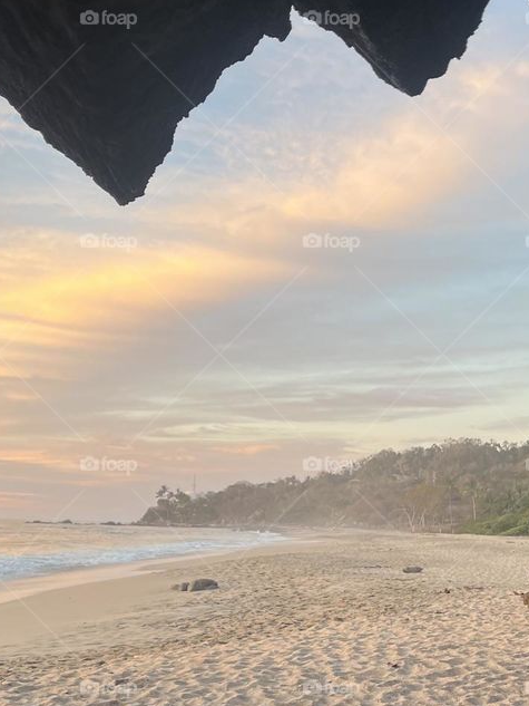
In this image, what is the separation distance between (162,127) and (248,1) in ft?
3.03

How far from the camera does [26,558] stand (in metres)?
37.1

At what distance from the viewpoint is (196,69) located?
5404 millimetres

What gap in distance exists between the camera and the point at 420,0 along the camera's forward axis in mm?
5309

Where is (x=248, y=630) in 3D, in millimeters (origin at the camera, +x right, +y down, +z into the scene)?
(-270, 4994, 15562)

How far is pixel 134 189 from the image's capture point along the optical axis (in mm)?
5924

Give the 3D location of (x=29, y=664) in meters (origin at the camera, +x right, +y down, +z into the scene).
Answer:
(-3.34, 4.45, 12.49)

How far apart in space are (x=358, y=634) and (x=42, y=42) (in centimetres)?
1154

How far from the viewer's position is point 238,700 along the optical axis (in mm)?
9368

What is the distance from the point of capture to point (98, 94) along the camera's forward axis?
5226 mm

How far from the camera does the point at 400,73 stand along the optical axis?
222 inches

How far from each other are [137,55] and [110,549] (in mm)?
44906

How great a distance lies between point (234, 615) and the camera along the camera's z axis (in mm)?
18008

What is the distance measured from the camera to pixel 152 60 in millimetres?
5140

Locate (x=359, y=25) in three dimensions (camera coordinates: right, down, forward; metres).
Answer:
(0.57, -1.95, 5.35)
